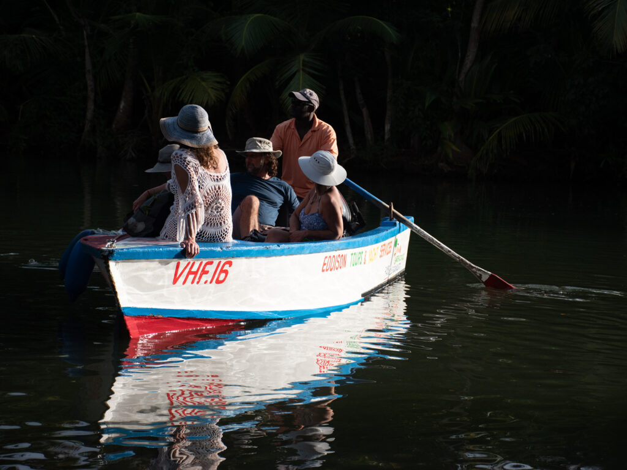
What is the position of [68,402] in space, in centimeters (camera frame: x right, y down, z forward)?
(-128, 88, 876)

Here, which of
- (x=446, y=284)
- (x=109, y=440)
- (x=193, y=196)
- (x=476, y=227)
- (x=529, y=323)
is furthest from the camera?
(x=476, y=227)

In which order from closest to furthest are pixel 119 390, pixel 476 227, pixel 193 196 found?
pixel 119 390, pixel 193 196, pixel 476 227

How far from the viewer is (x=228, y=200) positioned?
11.9 metres

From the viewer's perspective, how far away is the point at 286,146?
624 inches

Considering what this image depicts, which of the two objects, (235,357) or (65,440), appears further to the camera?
(235,357)

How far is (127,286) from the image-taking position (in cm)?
1077

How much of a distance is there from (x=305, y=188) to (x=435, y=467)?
8.48m

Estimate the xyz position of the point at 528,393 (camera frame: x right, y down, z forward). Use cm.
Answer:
(123, 91, 956)

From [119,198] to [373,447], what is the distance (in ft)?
71.8

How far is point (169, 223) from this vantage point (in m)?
11.5

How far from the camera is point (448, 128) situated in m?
43.2

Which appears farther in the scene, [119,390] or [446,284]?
[446,284]

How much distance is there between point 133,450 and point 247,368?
2.85 metres

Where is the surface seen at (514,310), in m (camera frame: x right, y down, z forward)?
(1.70, 0.64, 14.16)

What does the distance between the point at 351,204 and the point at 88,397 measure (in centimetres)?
693

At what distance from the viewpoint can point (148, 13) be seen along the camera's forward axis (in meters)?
49.7

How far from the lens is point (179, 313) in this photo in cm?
1148

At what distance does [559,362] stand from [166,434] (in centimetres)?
388

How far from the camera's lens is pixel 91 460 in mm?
7227

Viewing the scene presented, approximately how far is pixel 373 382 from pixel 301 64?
31.8 metres

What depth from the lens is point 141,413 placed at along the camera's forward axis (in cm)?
845

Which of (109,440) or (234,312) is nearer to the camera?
(109,440)
